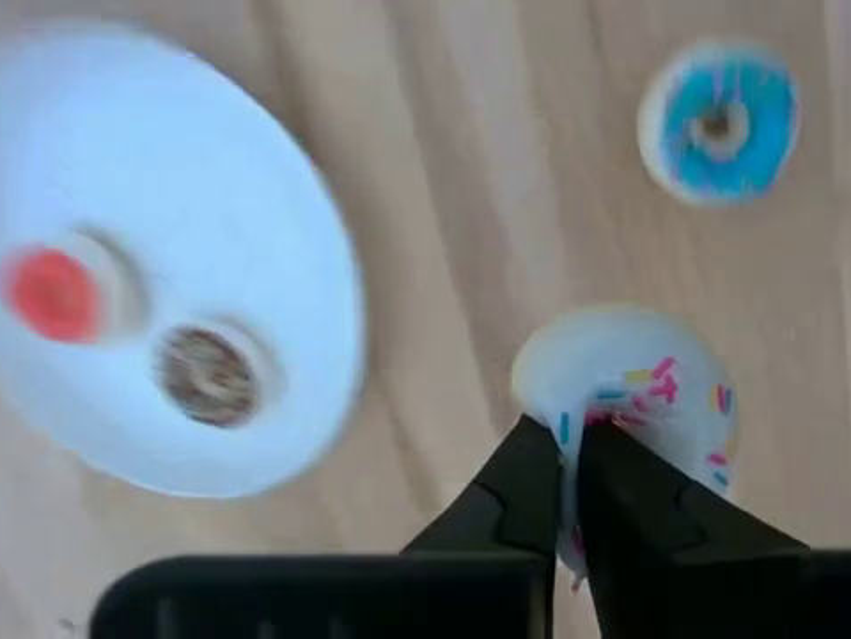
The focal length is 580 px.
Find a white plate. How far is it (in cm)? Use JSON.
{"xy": [101, 139], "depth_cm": 23.5}
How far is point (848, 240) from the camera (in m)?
0.203
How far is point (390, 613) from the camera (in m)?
0.036
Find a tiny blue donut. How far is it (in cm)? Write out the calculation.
Position in the image: (717, 121)
Edge pixels: (639, 125), (796, 125)
Apparent size = 796 - 639 = 157 px
Real size ≈ 5.0 cm
Depth = focal length × real size / apparent size = 580 × 5.0 / 157 = 18.5 cm
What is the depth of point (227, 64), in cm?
22.5
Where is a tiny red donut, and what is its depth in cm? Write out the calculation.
Position in the image: (50, 291)
Edge pixels: (52, 249), (52, 339)
Apparent size = 339 - 249 = 90 px
Real size ≈ 4.3 cm
Depth = focal length × real size / apparent size = 580 × 4.3 / 90 = 27.7 cm
